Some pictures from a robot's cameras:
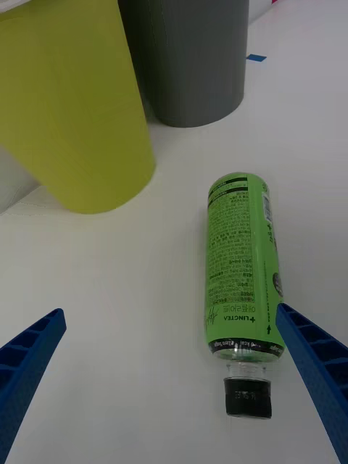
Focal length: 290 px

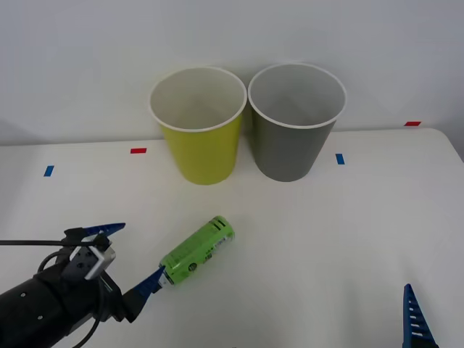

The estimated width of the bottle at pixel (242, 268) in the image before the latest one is 6 cm.
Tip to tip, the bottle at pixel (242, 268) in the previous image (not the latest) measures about 20 cm.
